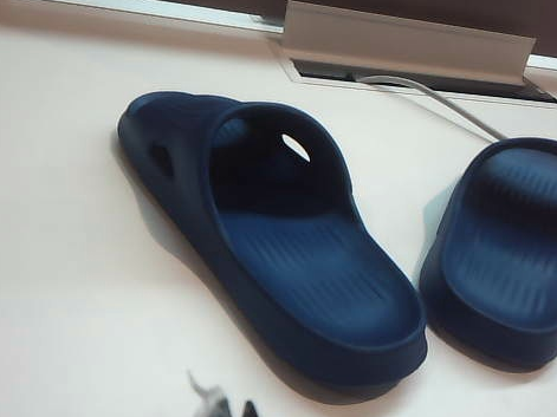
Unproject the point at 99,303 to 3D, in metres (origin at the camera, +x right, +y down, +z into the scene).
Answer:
(-0.091, 0.048, 0.276)

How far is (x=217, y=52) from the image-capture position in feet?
1.970

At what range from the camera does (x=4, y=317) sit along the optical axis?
258 mm

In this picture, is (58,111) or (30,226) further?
(58,111)

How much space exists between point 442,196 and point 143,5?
422 mm

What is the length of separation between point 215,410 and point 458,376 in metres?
0.132

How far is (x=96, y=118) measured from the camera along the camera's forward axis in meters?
0.426

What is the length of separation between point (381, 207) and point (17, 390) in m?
0.269

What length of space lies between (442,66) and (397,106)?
0.190 metres

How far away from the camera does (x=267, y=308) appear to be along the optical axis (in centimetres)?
26.5

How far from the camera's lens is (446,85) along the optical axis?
0.672 metres

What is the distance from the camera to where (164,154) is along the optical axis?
34.4cm

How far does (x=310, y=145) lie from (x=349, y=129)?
17.0cm

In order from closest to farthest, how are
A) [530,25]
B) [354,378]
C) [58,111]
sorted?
1. [354,378]
2. [58,111]
3. [530,25]

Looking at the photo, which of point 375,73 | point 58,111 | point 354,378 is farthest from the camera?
point 375,73

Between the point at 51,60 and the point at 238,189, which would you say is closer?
the point at 238,189

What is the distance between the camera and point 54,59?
0.495 meters

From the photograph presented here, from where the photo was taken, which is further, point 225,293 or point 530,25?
point 530,25

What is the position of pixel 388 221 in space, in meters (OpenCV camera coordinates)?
(0.081, 0.010, 0.392)

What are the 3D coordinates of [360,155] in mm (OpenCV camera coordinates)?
(72, -47, 469)

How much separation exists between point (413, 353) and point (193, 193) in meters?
0.145

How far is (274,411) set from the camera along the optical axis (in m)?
0.246

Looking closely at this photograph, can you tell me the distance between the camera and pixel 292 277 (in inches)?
11.21
